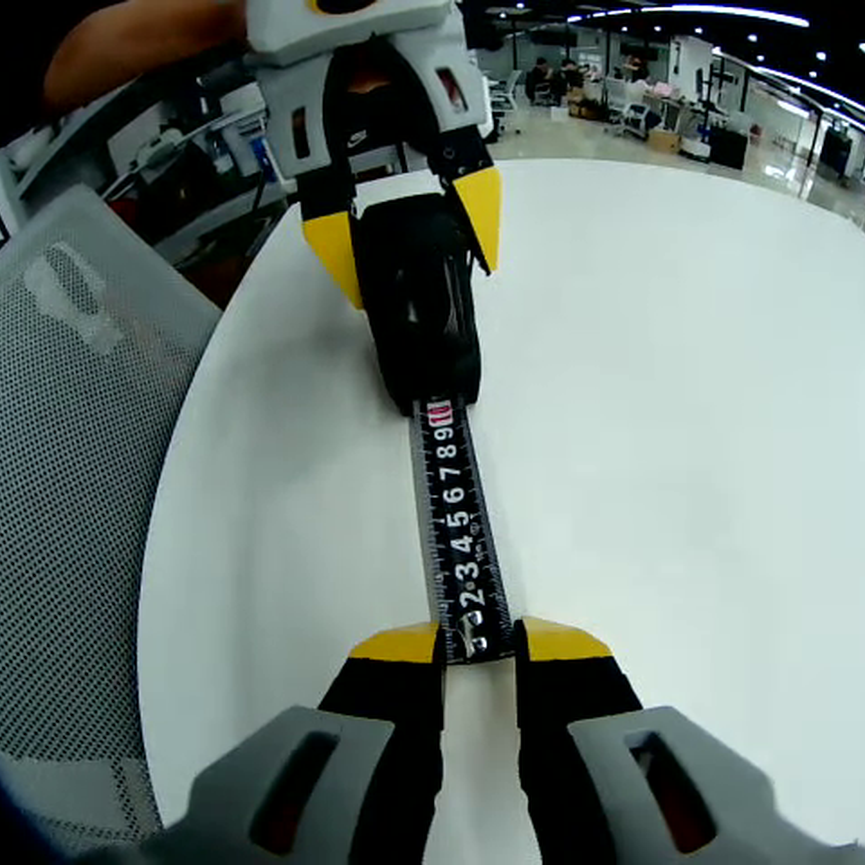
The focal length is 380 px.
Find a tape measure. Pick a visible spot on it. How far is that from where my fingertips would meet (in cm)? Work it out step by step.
Where the fingertips would meet: pixel (482, 619), depth ~ 12.5 cm
Tape measure: pixel (469, 604), depth ~ 12.1 cm
Forward = object depth - fingertip depth = 12.1 - 12.5 = -0.4 cm
Right of the fingertips ~ -0.5 cm
Down from the fingertips ~ -0.8 cm
Total distance = sqrt(forward**2 + right**2 + down**2) = sqrt((-0.4)**2 + (-0.5)**2 + (-0.8)**2) = 1.0 cm
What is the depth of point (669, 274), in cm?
24.2
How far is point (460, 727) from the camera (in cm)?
10.7
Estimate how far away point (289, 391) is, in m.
0.200
